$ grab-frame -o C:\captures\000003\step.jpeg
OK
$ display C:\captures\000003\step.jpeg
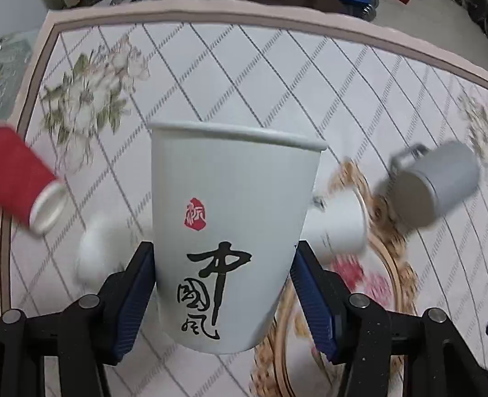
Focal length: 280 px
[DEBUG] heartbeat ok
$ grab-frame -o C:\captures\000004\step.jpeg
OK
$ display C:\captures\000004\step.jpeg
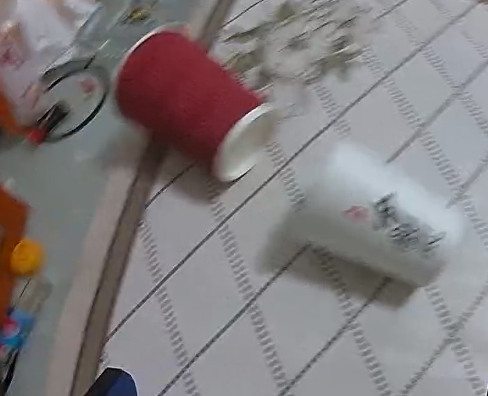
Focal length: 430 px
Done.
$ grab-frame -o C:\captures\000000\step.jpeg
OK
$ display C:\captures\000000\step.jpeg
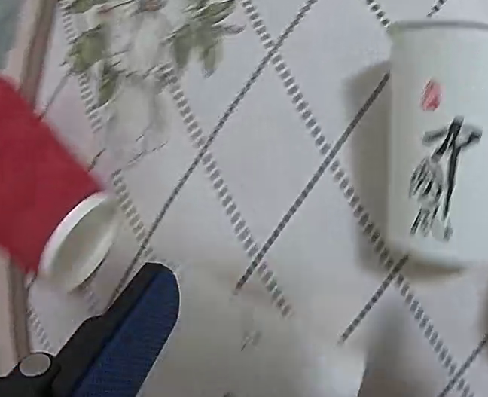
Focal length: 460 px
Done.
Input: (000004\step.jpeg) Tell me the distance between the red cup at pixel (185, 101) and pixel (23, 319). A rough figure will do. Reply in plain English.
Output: Just about 22 centimetres.
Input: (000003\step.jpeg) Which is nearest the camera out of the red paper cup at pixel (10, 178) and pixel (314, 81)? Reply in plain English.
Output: That's the red paper cup at pixel (10, 178).
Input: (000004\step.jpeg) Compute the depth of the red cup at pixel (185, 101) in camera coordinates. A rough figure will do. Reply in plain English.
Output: Close to 30 centimetres.
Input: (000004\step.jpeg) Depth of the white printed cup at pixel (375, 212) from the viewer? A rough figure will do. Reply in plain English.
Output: Approximately 24 centimetres.
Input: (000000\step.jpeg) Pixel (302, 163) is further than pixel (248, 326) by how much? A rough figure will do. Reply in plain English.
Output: About 4 centimetres.
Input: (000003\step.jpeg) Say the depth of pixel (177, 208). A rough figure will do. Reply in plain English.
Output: Estimated at 9 centimetres.
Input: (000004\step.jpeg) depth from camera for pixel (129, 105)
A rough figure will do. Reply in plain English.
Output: Around 32 centimetres.
